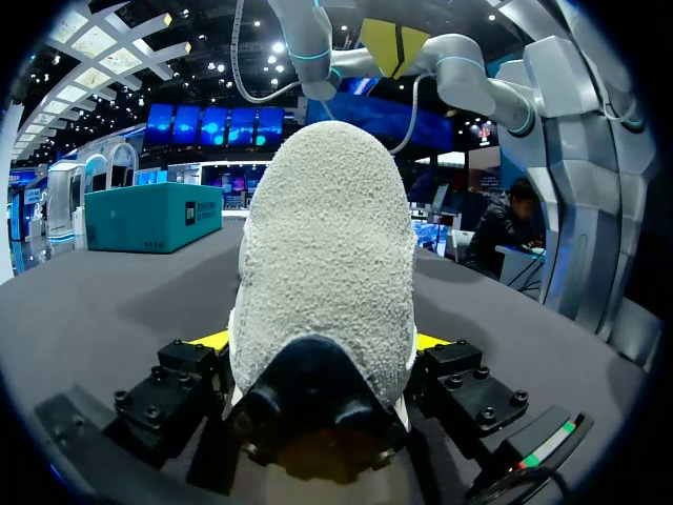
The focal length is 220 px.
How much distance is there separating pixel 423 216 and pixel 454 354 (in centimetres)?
290.9

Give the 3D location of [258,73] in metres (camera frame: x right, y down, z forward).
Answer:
(-1.650, -4.149, 3.730)

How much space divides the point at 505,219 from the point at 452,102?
1087 millimetres

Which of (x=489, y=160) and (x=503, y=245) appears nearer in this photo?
(x=503, y=245)

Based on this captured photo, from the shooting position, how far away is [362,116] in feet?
7.68

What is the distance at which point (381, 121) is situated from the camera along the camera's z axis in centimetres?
240.6

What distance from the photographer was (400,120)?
8.022ft

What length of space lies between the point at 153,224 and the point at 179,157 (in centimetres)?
567.1

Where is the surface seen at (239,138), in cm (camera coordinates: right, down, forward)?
(-217.9, -274.9, 457.7)

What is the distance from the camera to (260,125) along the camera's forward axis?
4.62 metres

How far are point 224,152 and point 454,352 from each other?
5740 millimetres

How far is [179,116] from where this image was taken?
3.89 meters

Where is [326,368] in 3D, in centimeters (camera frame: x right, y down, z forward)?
(-0.1, 3.0, 5.1)

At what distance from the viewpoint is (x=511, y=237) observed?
1.02 metres

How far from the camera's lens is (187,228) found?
0.43 metres

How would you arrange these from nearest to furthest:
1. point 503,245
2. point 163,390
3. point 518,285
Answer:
point 163,390 → point 518,285 → point 503,245

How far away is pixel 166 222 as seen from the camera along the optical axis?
1.123 feet

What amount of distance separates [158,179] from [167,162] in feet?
1.62

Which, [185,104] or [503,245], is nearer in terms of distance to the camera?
[503,245]

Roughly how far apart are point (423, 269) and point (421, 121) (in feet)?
11.00

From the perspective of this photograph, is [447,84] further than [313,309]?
Yes

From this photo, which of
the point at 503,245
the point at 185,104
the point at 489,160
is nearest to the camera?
the point at 503,245

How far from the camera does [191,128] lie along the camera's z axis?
13.541 ft
